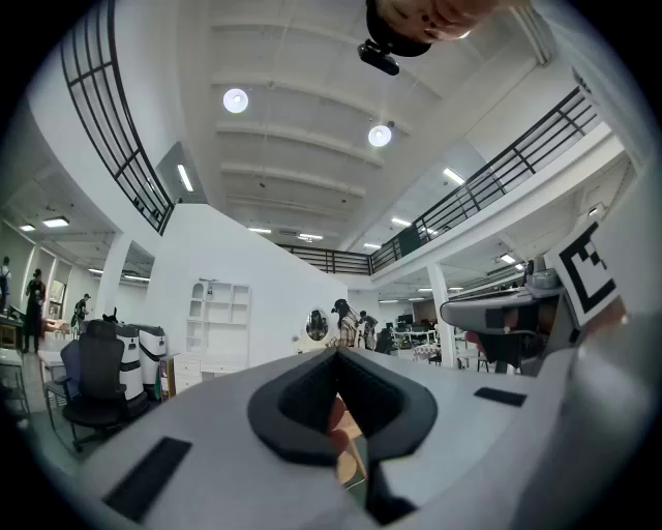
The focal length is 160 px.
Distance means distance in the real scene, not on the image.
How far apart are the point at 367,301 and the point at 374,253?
2.123 meters

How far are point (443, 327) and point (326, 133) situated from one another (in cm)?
592.8

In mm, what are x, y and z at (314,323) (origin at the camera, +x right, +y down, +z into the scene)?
(-335, 1048, 2748)

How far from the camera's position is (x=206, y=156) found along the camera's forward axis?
339.0 centimetres

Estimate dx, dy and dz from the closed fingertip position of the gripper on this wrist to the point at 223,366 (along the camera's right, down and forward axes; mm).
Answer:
(-1398, 1229, 1432)

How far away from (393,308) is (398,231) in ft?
12.965

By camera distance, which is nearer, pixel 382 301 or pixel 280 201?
pixel 280 201

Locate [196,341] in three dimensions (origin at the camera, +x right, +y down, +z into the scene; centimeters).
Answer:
(-209.2, 114.2, 179.0)

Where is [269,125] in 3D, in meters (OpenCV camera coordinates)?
(-1.848, -4.077, 3.428)

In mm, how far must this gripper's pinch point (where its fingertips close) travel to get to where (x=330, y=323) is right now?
2938

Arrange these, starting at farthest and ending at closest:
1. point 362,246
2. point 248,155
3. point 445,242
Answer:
point 362,246 > point 248,155 > point 445,242

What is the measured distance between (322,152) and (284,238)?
476.4 cm

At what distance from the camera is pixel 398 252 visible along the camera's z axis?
4604 mm

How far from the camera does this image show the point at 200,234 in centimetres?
242.5

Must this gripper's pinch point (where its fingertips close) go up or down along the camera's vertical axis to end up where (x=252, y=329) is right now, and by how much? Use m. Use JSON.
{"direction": "down", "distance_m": 0.985}

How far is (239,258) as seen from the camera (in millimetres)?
2609

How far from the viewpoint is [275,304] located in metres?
2.588

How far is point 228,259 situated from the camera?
98.88 inches

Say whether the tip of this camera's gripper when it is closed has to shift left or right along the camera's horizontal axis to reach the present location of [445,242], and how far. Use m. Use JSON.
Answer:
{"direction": "right", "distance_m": 2.343}

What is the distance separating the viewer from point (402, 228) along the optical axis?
708.7cm

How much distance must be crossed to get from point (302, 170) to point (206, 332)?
5.505 m

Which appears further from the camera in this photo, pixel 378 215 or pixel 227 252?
pixel 378 215

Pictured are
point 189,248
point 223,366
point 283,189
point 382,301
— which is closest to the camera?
point 223,366

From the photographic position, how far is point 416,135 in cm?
336.9

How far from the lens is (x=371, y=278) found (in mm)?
5204

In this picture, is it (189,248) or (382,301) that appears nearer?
(189,248)

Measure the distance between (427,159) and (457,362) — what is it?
16.044ft
